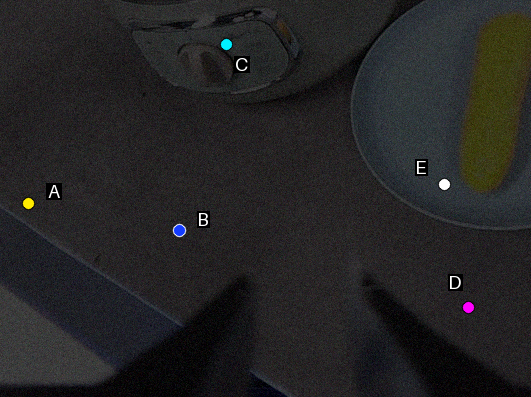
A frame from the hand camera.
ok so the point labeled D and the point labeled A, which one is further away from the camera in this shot The point labeled A
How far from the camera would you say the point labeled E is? Around 36 centimeters
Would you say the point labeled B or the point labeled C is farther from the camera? The point labeled B
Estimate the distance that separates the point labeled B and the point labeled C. Around 16 centimeters
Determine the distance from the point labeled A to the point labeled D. Around 39 centimeters
